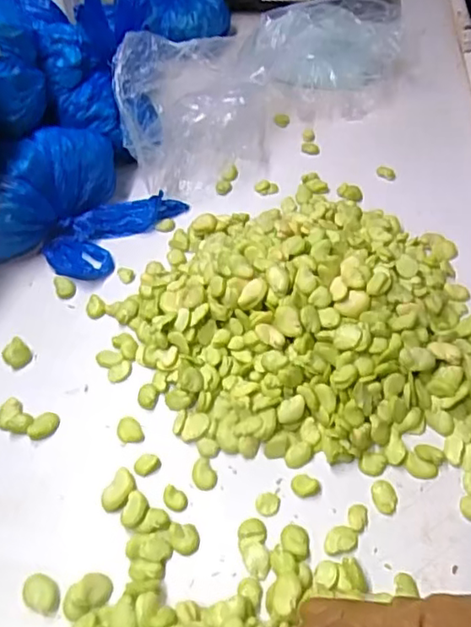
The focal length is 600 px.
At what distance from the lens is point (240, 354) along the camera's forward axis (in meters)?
0.577

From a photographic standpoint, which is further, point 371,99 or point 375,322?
point 371,99

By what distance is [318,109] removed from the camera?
32.84 inches

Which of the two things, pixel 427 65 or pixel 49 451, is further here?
pixel 427 65

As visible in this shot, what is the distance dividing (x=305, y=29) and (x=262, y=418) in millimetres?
541

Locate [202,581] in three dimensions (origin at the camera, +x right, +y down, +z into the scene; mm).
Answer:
(-23, 197, 477)

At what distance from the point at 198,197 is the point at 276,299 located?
222mm

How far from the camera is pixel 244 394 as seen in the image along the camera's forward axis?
0.553 m

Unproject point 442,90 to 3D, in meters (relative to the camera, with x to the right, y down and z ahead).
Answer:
(0.312, -0.335, 0.858)

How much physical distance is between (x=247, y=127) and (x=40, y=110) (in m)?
0.267

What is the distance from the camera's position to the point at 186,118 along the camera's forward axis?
738 mm

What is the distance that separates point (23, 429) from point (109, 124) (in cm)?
35.6

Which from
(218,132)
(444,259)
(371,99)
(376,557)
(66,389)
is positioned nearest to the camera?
(376,557)

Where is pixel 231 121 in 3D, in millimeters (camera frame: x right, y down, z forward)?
(-5, -256, 781)

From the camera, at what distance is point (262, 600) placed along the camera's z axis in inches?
18.20

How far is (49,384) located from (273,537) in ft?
0.830

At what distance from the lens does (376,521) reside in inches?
19.27

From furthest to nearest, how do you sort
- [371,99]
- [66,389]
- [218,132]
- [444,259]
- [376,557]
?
[371,99]
[218,132]
[444,259]
[66,389]
[376,557]

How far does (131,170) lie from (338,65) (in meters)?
0.338

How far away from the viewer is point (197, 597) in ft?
1.542

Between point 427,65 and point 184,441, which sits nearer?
point 184,441

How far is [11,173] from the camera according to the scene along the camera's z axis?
25.36 inches

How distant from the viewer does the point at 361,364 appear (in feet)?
1.770
